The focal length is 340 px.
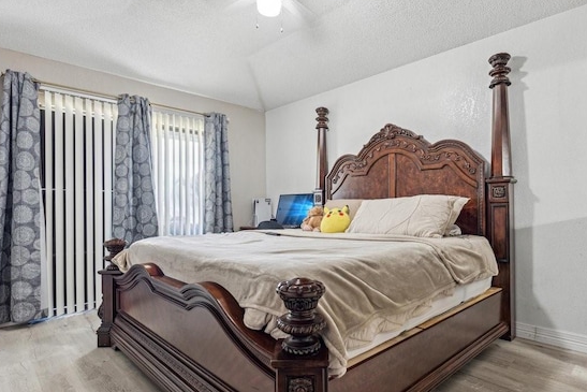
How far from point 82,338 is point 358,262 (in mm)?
2387

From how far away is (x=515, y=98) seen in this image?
2.54 m

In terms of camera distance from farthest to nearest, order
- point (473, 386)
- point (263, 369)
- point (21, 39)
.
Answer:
point (21, 39)
point (473, 386)
point (263, 369)

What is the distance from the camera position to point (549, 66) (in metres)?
2.38

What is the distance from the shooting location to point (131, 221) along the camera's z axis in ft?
11.6

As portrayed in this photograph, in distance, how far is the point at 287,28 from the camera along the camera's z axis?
2731 mm

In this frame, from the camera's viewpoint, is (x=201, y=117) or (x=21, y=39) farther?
(x=201, y=117)

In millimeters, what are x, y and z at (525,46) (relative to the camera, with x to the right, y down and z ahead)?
(1776, -1141, 2498)

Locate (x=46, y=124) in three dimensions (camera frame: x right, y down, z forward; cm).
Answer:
(-223, -65, 320)

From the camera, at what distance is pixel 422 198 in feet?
8.73

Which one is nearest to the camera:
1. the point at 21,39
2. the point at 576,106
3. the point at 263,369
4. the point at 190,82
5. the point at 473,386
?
the point at 263,369

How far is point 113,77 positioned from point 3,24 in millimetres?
987

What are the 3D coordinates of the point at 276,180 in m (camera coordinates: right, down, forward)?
(-0.23, -0.21, 4.77)

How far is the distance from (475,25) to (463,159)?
3.41 ft

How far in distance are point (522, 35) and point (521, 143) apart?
83cm

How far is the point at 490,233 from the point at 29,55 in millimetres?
4201

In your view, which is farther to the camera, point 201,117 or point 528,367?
point 201,117

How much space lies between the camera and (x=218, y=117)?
431cm

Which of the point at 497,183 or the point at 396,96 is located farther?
the point at 396,96

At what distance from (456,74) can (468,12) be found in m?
0.60

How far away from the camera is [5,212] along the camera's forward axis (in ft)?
9.72

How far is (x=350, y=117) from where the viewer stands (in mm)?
3795

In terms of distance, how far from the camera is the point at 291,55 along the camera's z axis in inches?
126
